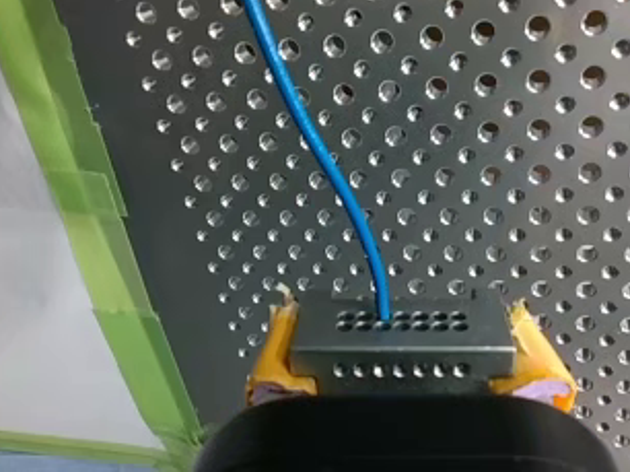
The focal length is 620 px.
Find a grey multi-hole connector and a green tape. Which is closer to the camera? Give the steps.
Grey multi-hole connector: at (435, 351), depth ≈ 11.1 cm
Green tape: at (15, 1), depth ≈ 27.2 cm
Depths: 11.1 < 27.2
Answer: grey multi-hole connector
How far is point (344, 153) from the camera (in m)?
0.278
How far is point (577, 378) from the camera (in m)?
0.320
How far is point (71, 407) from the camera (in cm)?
44.2
